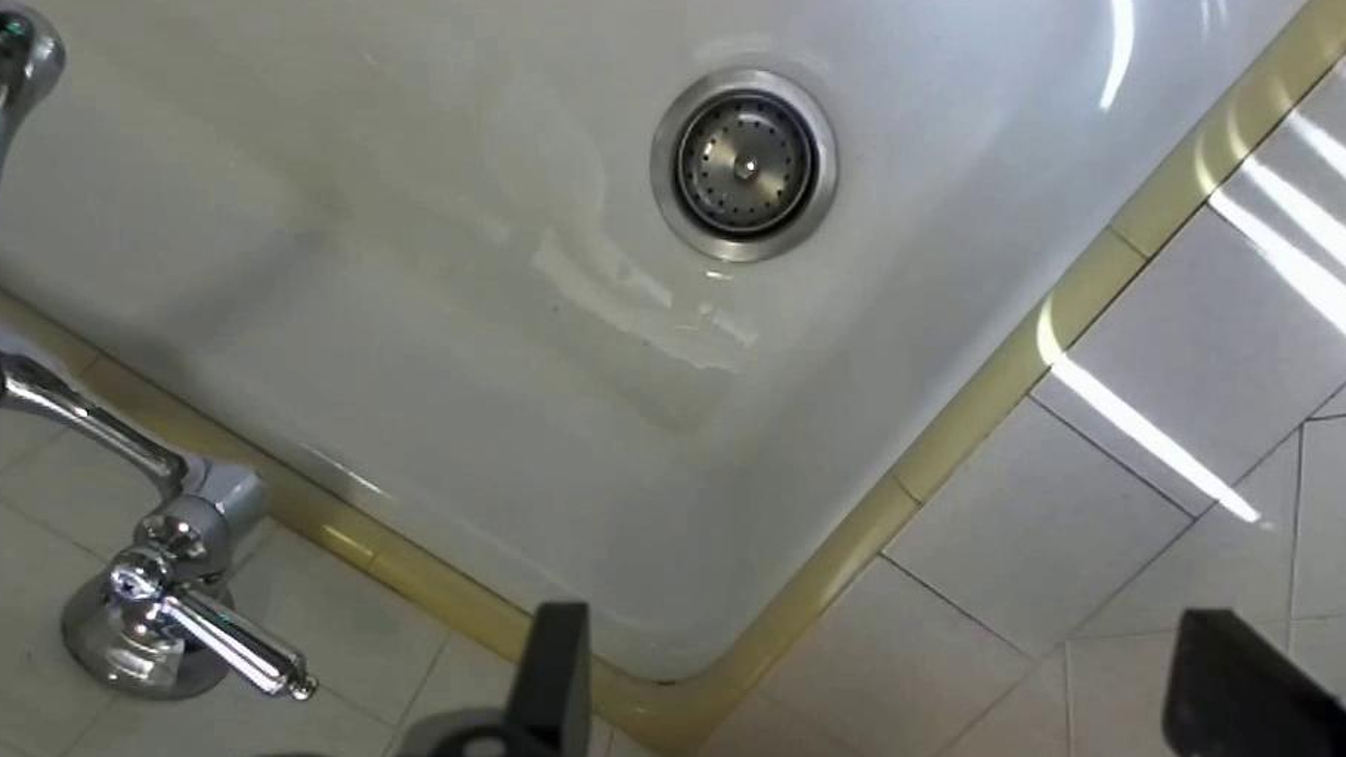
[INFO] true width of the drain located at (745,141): 11 cm
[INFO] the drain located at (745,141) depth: 65 cm
